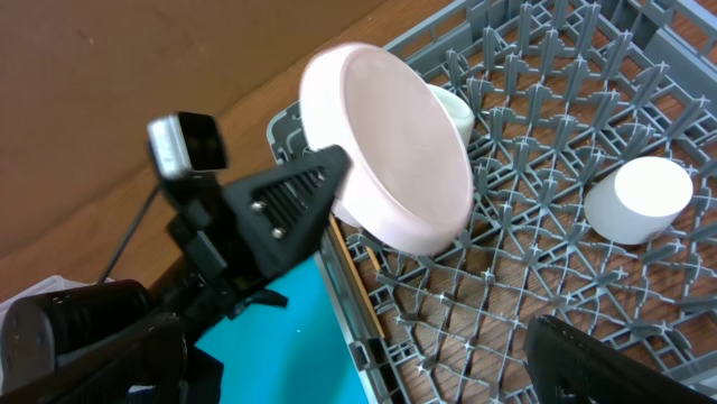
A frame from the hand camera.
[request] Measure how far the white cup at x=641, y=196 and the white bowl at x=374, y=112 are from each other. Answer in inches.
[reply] Around 10.3 in, point to point.
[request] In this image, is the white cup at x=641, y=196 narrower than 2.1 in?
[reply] No.
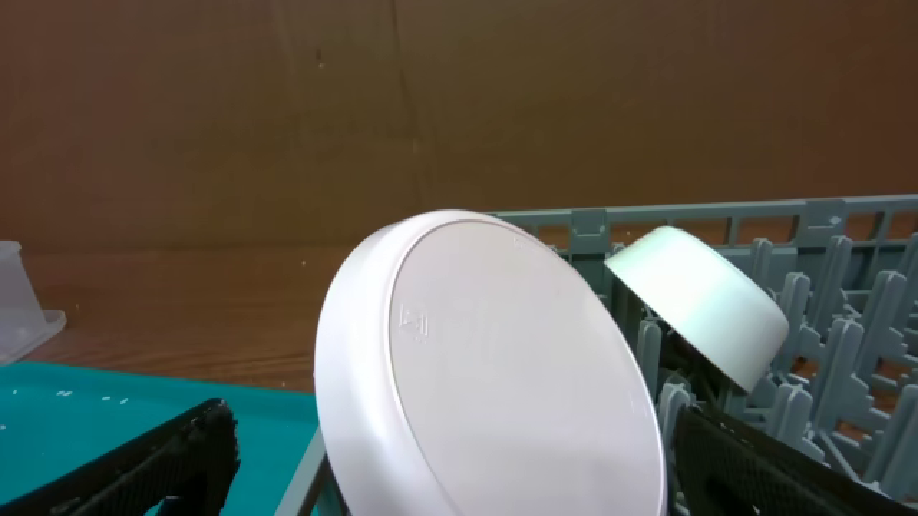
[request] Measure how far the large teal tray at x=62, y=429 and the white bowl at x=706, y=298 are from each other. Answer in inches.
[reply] Around 18.8 in, point to point.
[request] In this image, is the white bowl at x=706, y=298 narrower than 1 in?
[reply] No.
